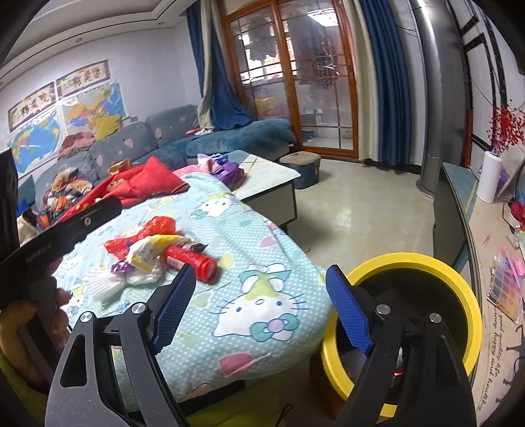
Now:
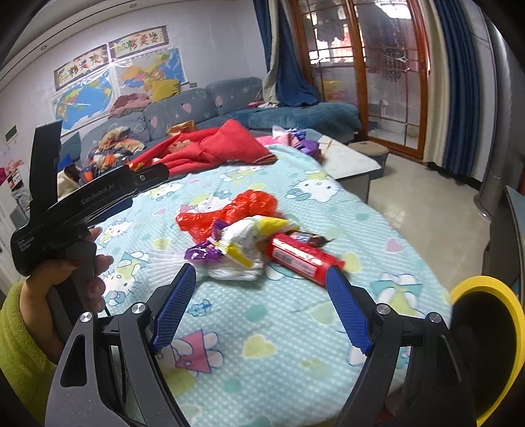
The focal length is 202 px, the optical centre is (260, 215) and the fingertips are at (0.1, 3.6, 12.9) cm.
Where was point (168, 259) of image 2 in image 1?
[100, 274]
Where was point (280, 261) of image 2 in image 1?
[174, 266]
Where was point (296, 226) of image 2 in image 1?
[187, 239]
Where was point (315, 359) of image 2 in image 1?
[189, 332]
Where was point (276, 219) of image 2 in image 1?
[170, 235]
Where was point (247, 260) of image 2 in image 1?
[147, 267]
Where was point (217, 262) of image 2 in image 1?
[130, 271]
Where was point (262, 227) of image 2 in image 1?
[155, 242]
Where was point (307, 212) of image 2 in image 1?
[202, 227]
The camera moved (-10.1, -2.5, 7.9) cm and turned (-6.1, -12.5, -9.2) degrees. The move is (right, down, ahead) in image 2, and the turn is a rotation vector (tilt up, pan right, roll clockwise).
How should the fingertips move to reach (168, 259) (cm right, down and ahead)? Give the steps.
In image 1: (100, 274)
Lens distortion: too large to triangulate
Estimated depth ≈ 22.6 cm
Right of the camera ≈ -11.3 cm
Down from the camera ≈ 5.4 cm
Offset = (right, down, depth) - fingertips = (-11.3, 5.4, 22.6) - (0.1, 3.6, 12.9) = (-11.4, 1.8, 9.7) cm
Would the fingertips close on that exact spot? no
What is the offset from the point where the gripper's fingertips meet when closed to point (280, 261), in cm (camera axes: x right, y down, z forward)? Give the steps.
In image 1: (174, 266)
Lens distortion: too large to triangulate
Estimated depth ≈ 23.2 cm
Right of the camera = (x - centre x) × depth / focal length = (280 - 260) × 23.2 / 202 = 2.3 cm
Down from the camera = (y - centre y) × depth / focal length = (261 - 215) × 23.2 / 202 = 5.3 cm
Offset = (right, down, depth) - fingertips = (2.3, 5.3, 23.2) - (0.1, 3.6, 12.9) = (2.2, 1.7, 10.3) cm
Would the fingertips close on that exact spot? no
